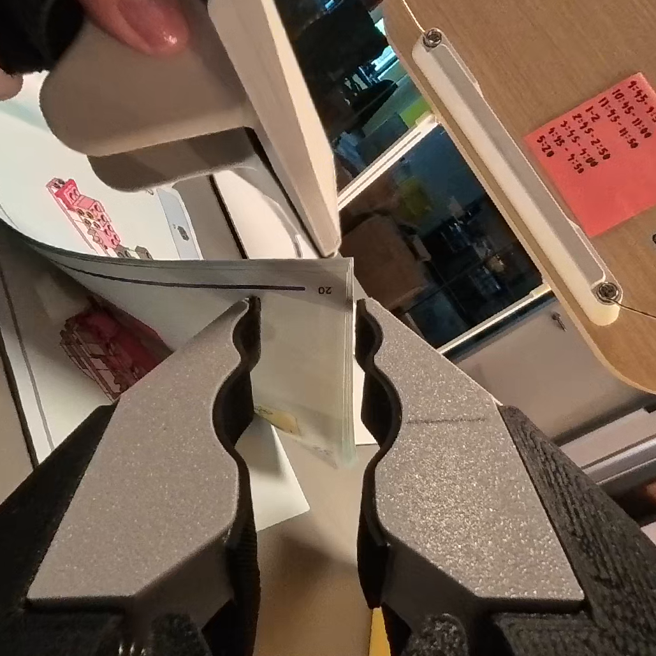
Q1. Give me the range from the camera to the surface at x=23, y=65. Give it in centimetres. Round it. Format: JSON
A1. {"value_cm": 13}

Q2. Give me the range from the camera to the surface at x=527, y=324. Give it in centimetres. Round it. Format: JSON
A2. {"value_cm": 387}

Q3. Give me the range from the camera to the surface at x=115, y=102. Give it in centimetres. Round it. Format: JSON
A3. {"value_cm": 12}

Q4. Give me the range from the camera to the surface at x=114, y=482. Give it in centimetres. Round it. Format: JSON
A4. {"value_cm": 8}

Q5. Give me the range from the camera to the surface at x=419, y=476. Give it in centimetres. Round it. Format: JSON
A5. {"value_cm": 8}

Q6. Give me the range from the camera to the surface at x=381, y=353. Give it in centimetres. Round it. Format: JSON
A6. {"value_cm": 11}

